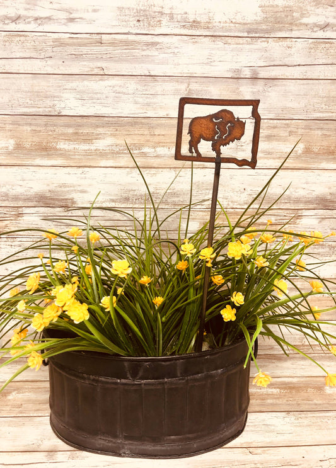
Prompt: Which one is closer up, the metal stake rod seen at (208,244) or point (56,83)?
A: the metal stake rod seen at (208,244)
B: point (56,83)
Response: A

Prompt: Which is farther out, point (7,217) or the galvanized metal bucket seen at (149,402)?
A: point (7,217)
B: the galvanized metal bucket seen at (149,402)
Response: A

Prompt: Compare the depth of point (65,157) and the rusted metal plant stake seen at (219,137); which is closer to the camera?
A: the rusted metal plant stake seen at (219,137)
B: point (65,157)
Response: A

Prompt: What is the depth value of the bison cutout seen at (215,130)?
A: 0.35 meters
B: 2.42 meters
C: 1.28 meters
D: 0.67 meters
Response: C

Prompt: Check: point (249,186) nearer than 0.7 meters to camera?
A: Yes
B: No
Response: B

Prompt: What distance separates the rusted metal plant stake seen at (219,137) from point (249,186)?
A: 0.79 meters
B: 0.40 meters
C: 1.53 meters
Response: B

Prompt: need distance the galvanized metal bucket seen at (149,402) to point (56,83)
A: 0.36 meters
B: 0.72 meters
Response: B

